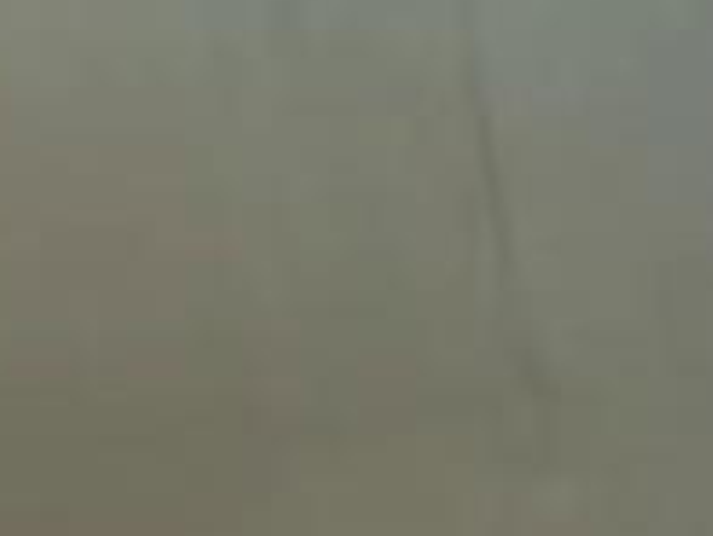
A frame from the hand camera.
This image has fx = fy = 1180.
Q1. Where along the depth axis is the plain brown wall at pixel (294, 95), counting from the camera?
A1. 25.8 inches

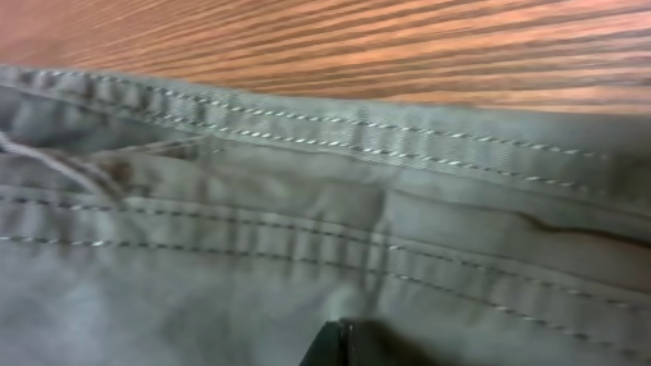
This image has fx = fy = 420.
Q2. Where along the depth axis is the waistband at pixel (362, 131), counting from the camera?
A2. 4.6 inches

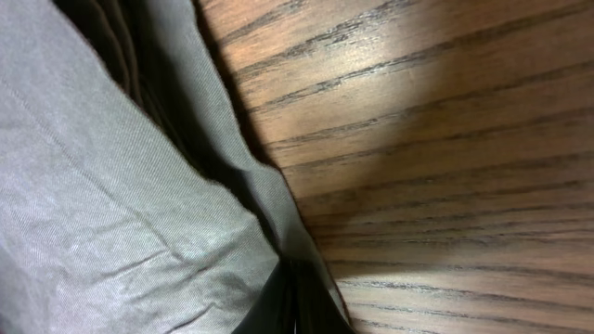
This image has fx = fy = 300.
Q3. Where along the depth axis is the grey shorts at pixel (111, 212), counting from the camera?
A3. 4.0 inches

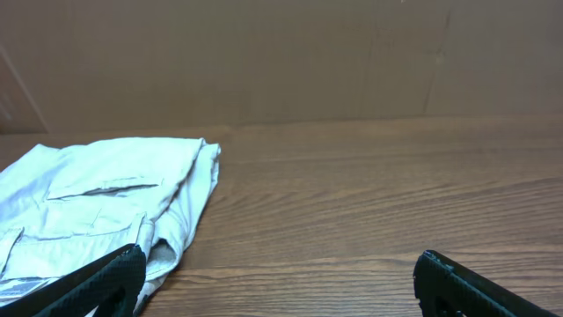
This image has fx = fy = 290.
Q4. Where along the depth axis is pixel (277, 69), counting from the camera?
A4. 21.9 inches

